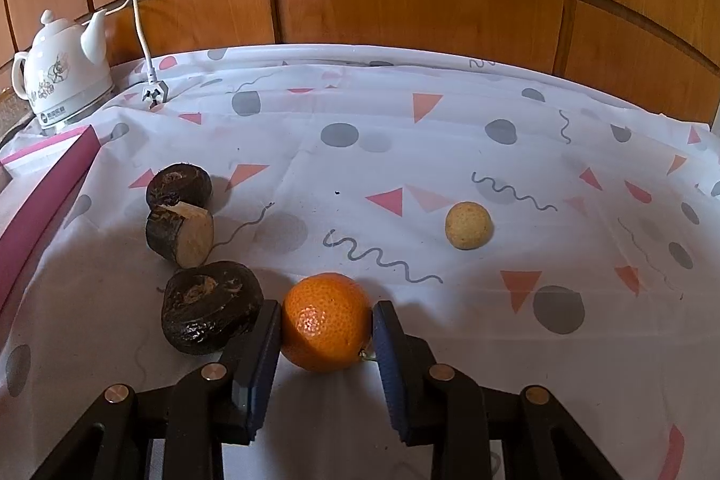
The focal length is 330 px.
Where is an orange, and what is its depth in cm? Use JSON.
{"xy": [326, 322], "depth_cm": 11.0}
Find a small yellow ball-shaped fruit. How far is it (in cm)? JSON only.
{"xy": [467, 225], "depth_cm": 16.3}
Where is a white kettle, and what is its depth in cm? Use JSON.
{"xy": [61, 73], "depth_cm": 32.0}
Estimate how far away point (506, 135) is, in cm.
24.6
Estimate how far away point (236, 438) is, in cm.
6.6
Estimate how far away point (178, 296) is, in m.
0.126
